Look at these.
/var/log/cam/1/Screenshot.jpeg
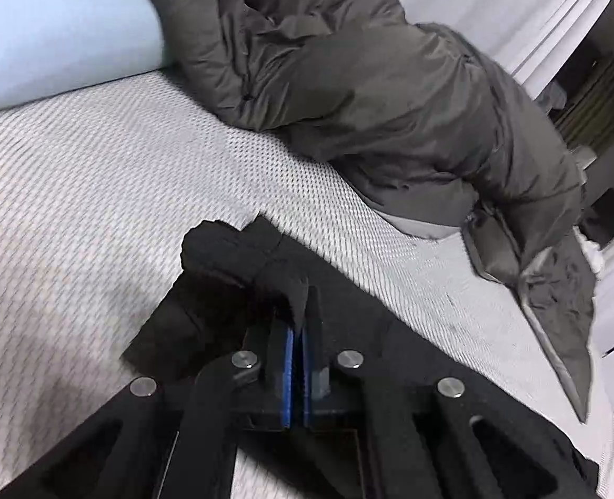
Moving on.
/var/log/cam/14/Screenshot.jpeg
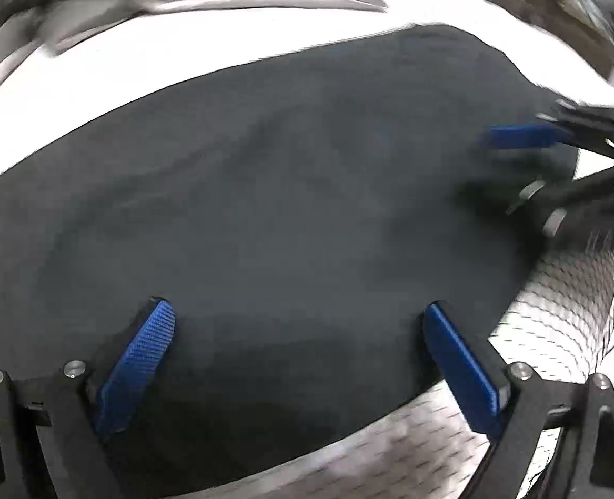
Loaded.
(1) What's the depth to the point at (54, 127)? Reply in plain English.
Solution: Around 27.3 cm.
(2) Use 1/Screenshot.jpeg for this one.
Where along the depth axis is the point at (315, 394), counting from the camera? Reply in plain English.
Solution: Roughly 7.4 cm from the viewpoint.
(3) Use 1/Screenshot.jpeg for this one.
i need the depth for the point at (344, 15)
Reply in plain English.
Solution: Looks like 41.3 cm.
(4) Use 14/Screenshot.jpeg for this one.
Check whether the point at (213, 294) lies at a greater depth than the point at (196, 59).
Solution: nope
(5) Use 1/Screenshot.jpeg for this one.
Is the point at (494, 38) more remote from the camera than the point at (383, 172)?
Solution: yep
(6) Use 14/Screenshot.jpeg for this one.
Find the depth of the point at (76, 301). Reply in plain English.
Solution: The camera is 13.5 cm from the point at (76, 301).
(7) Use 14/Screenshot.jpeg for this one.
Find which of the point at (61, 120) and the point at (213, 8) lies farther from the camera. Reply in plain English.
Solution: The point at (213, 8).
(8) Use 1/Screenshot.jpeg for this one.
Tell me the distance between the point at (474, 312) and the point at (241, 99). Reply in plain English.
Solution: ~53.3 cm
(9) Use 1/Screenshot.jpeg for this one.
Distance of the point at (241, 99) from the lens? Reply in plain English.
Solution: Approximately 44.0 cm.
